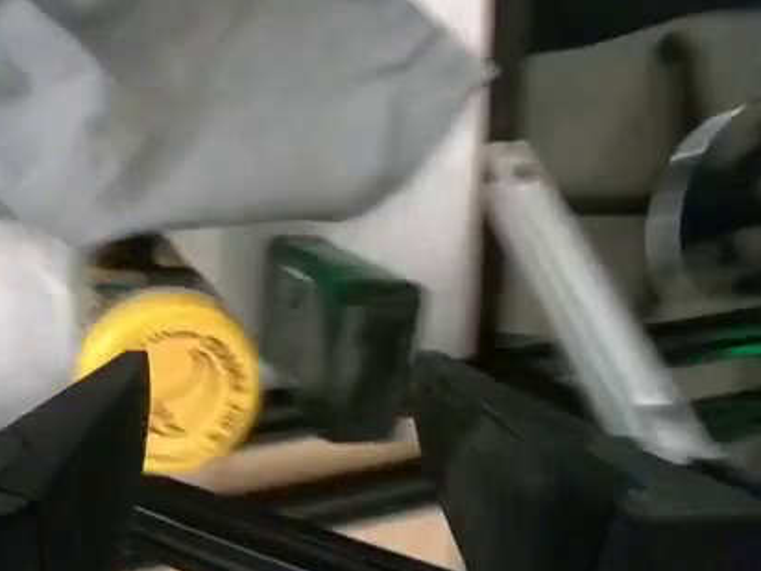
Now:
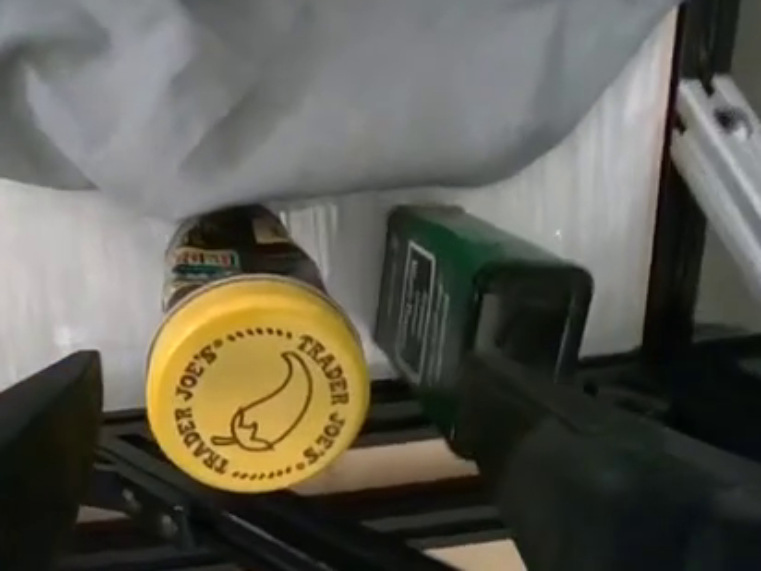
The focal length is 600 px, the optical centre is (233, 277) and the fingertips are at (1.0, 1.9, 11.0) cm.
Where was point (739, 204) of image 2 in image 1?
[533, 238]
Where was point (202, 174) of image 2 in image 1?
[113, 204]
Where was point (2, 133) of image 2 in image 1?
out of view
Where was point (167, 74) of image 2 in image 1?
[83, 117]
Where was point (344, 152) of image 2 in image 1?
[236, 189]
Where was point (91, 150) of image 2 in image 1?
[12, 180]
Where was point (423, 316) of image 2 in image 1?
[299, 328]
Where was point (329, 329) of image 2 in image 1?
[230, 332]
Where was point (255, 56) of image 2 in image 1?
[160, 106]
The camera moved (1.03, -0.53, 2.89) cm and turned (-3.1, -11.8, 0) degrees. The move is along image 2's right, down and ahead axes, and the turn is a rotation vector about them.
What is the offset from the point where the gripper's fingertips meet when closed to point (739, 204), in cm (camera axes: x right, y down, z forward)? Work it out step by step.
Match in image 1: (533, 238)
Lens distortion: small, but there's too little parallax to triangulate reliably
Depth: about 20.5 cm
Right of the camera: about 17.6 cm
Down from the camera: about -2.5 cm
Offset = (right, down, depth) - fingertips = (17.6, -2.5, 20.5) - (1.0, 1.9, 11.0) = (16.6, -4.4, 9.5) cm
Would the fingertips close on that exact spot? no
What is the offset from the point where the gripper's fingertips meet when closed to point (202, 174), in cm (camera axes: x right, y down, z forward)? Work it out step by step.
Match in image 1: (113, 204)
Lens distortion: small
Corrected for the turn = (113, 204) rotated by (3.1, 11.8, 0) degrees = (238, 172)
Shift in x = 238 - 202 = 36 px
Pixels from centre = 238 - 233 = 5 px
Depth = (focal length * move right - pixels from centre * move ahead) / shift = (600 * 1.03 - 5 * 2.89) / 36 = (618 - 14.45) / 36 = 603.55 / 36 = 16.8 cm
Right of the camera = (x - centre x) * depth / focal length = (202 - 233) * 16.8 / 600 = -0.9 cm
Down from the camera = (y - centre y) * depth / focal length = (174 - 277) * 16.8 / 600 = -2.9 cm
Offset = (right, down, depth) - fingertips = (-0.9, -2.9, 16.8) - (1.0, 1.9, 11.0) = (-1.9, -4.8, 5.8) cm
Would the fingertips close on that exact spot? no
